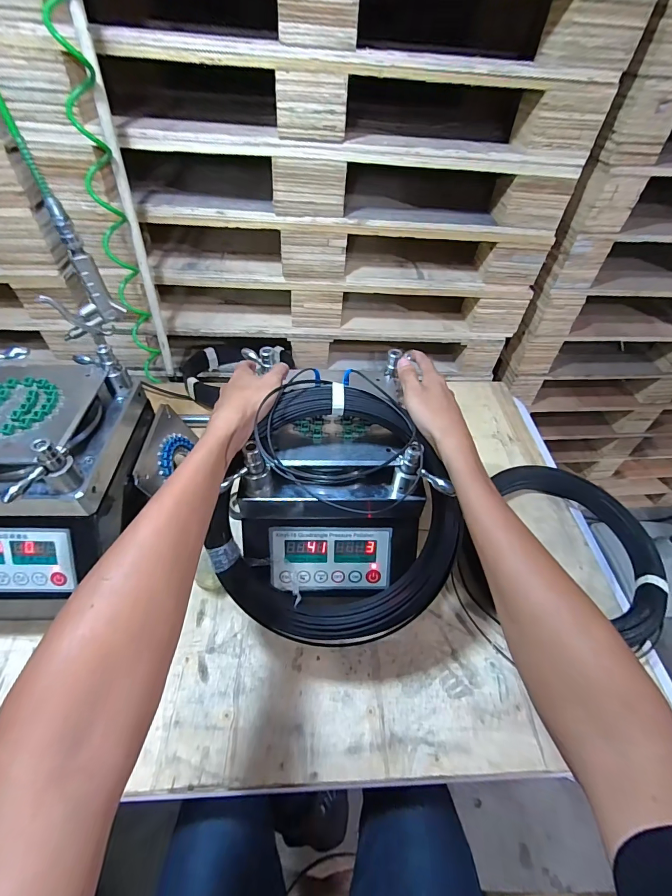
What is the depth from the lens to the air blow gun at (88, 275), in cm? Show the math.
Edges: (50, 194), (82, 333)
Physical size across the line of sight ~ 19.1 cm
Size in the image = sqrt((82 - 50)**2 + (333 - 194)**2) = 143 px
Focal length ~ 390 px
Depth = focal length * physical size / size in the image = 390 * 19.1 / 143 = 52.1 cm
